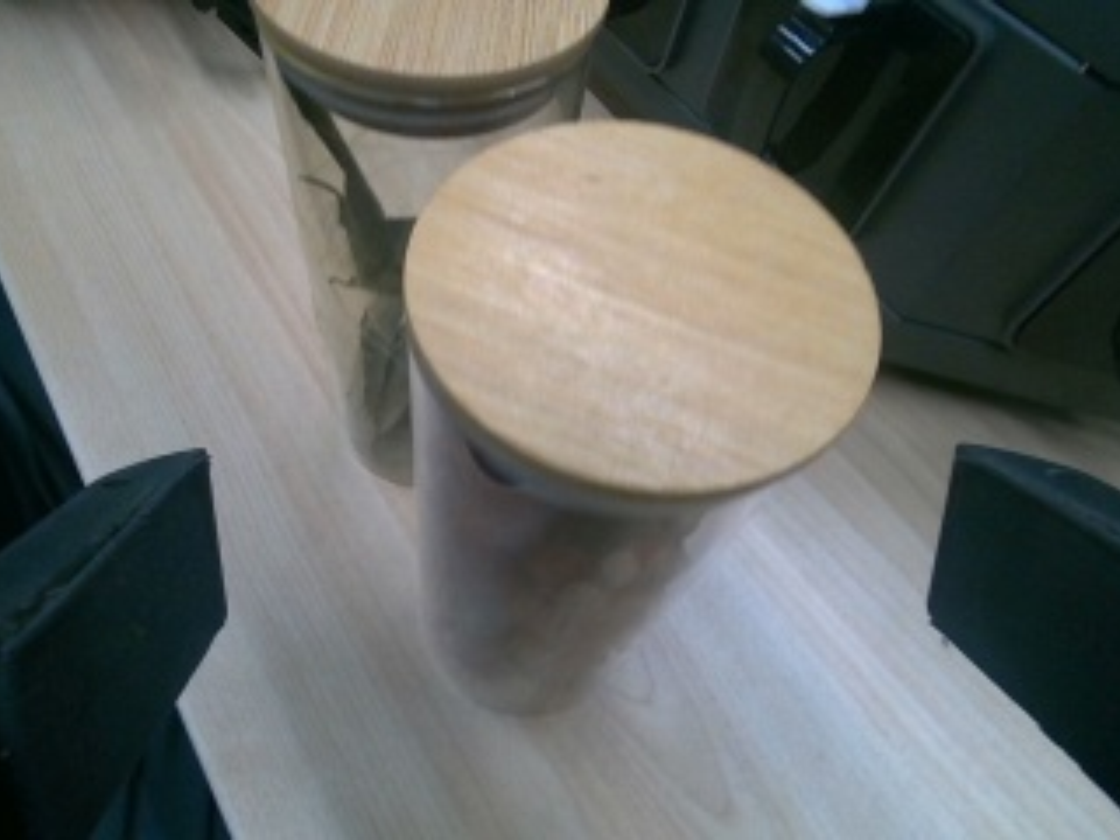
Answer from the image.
To grasp the round wooden lid seen at [642, 292], the gripper must open about 6.5 centimeters.
